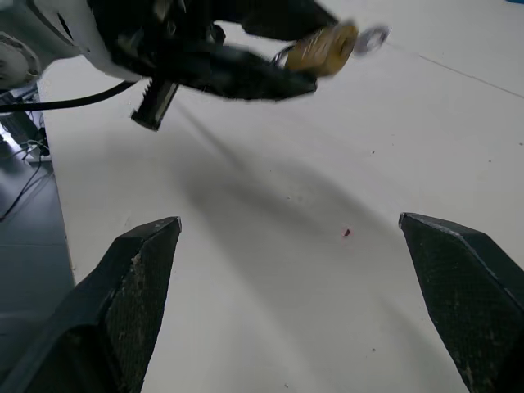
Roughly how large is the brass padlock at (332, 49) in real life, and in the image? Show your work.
Actual span ≈ 2.9 cm
Opposite edges: (293, 70), (357, 36)
Span in the image = √((357 − 293)² + (70 − 36)²) = 72 px
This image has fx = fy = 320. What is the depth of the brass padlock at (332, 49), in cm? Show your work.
Depth = focal length × actual span ÷ span in the image = 320 × 2.9 ÷ 72 = 12.9 cm
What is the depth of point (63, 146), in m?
0.29
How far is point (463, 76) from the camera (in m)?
0.32
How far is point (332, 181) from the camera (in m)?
0.23
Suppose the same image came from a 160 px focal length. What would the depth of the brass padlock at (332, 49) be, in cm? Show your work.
Depth = focal length × actual span ÷ span in the image = 160 × 2.9 ÷ 72 = 6.4 cm
